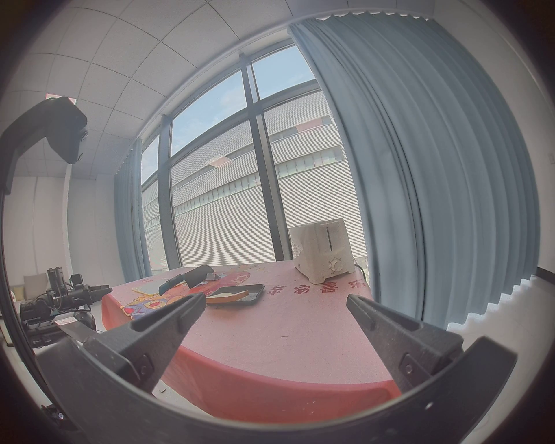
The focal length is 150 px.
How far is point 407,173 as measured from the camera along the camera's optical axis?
612mm

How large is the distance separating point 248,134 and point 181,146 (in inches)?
41.11

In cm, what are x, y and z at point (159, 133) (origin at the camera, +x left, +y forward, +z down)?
(170.8, 162.6, -128.9)

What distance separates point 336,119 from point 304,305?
93.7cm

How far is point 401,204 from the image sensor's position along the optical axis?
58.8 cm

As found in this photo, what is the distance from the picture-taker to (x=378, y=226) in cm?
66.1

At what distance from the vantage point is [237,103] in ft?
3.993

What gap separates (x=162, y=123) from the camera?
1.589 m

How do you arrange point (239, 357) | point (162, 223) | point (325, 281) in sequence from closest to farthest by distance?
1. point (239, 357)
2. point (325, 281)
3. point (162, 223)

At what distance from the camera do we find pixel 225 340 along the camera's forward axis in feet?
0.660

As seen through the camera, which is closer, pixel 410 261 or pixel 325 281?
pixel 325 281

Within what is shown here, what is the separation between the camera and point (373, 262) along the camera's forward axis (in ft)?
2.279

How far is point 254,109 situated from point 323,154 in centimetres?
69.6

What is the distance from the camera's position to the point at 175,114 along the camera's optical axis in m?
1.632

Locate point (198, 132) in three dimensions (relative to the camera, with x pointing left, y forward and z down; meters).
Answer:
(0.909, 1.446, -1.028)

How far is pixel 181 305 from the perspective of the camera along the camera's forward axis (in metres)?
0.070

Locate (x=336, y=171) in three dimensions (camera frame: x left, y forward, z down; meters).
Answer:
(-0.386, 0.916, -0.332)

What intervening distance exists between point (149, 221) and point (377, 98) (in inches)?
116.23

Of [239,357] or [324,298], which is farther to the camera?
[324,298]

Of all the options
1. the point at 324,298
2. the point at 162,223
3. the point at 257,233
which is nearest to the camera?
the point at 324,298

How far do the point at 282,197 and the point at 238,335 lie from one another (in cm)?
94.8

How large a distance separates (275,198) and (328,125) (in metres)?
0.647

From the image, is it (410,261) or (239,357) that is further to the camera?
(410,261)
